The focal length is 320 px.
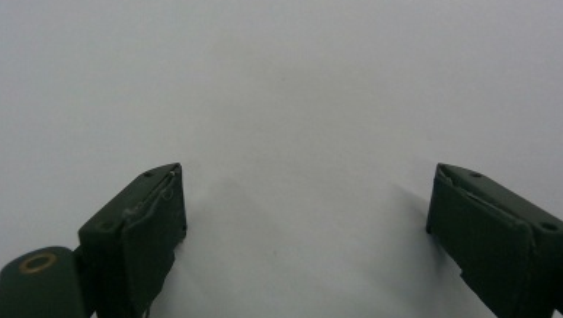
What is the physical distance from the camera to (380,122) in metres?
0.12

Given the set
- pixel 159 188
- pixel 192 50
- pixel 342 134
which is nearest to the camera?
pixel 159 188

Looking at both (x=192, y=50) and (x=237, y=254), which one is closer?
(x=237, y=254)

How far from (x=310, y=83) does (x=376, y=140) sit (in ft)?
0.12

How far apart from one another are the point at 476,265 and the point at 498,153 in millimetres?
66

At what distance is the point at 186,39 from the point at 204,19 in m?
0.02

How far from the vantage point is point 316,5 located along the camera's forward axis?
0.16 m

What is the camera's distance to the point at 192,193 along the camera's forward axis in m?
0.11

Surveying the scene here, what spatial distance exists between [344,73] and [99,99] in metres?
0.10

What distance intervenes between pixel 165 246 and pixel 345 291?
0.180ft

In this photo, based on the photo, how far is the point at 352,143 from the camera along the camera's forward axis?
120 mm

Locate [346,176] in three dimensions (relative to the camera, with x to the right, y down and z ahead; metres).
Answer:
(0.023, 0.006, 0.114)

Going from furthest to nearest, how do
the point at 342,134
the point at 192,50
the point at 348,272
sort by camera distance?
the point at 192,50
the point at 342,134
the point at 348,272

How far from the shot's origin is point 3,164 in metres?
0.12

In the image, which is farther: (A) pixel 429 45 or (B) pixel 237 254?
(A) pixel 429 45

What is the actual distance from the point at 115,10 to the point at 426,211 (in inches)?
6.59

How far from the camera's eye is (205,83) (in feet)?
0.44

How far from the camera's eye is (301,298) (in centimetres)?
9.4

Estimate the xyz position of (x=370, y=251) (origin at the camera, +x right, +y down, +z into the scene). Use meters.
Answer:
(0.028, 0.030, 0.101)

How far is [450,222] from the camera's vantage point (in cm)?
8.1

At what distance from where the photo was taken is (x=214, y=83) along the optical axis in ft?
0.44

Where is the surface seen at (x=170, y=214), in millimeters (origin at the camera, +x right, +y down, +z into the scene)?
(-28, 14, 78)

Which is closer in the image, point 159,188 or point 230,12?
point 159,188
